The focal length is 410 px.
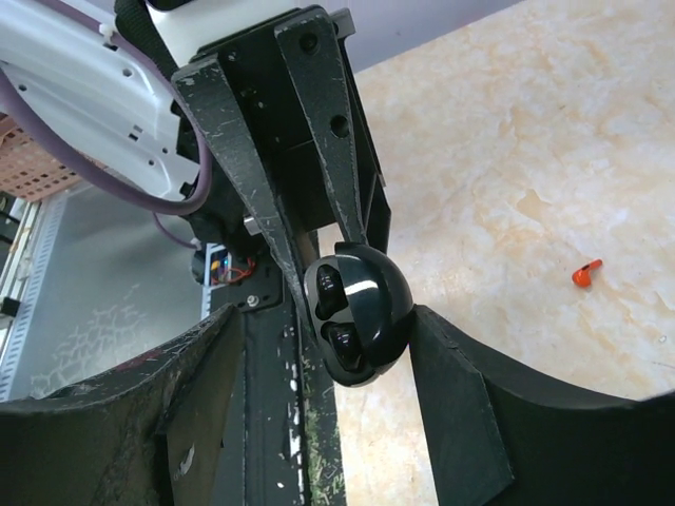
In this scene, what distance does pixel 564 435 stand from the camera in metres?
0.05

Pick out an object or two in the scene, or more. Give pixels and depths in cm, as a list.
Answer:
- black charging case (364, 290): 13.7 cm

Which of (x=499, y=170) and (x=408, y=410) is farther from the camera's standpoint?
(x=499, y=170)

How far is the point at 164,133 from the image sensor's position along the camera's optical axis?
0.31 meters

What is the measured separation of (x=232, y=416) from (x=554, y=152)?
0.45m

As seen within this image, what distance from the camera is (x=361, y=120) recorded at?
0.18 m

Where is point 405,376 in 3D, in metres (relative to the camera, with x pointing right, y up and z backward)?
(0.066, -0.117, -0.402)

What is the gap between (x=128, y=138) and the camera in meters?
0.37

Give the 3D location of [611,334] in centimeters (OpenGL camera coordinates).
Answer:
(23.4, -6.7, -35.0)

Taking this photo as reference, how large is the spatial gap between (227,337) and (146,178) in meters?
0.32

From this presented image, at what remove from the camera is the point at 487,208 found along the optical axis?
1.473 ft

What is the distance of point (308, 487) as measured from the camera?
0.39 meters

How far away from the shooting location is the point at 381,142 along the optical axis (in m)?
0.55

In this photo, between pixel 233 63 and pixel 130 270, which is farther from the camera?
pixel 130 270

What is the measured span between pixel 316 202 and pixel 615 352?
296 mm

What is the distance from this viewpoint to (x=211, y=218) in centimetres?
43.5

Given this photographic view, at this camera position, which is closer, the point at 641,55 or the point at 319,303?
the point at 319,303

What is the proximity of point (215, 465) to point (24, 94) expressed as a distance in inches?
14.15
